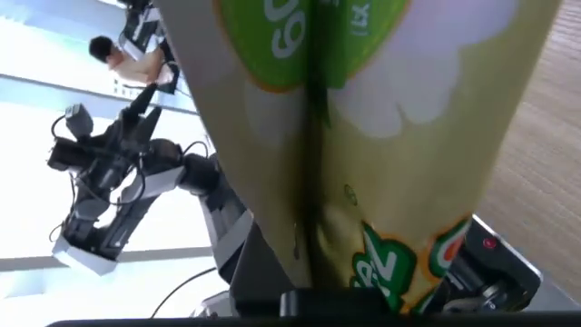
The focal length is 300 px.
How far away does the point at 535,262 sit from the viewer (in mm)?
301

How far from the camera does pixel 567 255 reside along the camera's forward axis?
0.920 ft

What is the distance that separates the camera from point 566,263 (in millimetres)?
280

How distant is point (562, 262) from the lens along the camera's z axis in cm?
28.3
